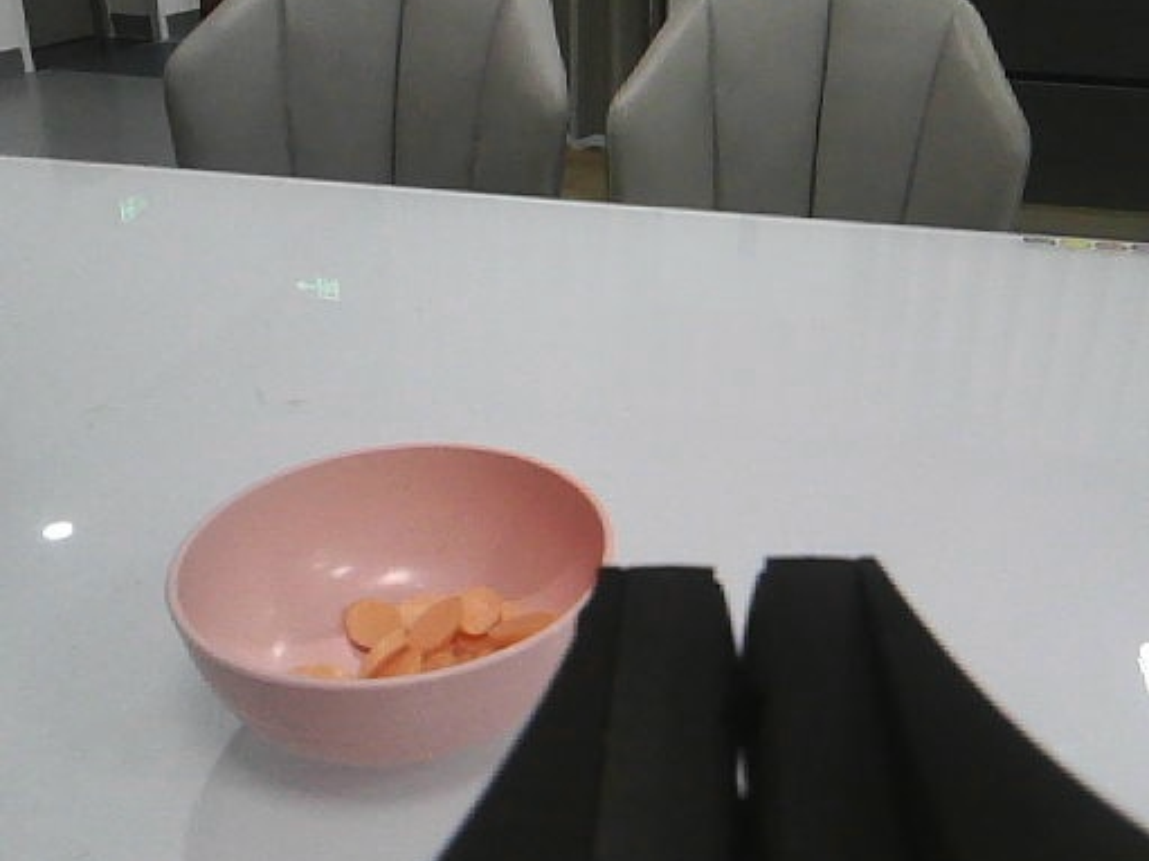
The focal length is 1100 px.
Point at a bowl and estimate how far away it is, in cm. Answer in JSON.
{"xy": [417, 520], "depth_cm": 41.8}
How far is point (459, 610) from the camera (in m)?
0.376
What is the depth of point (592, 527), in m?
0.376
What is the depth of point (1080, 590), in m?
0.455
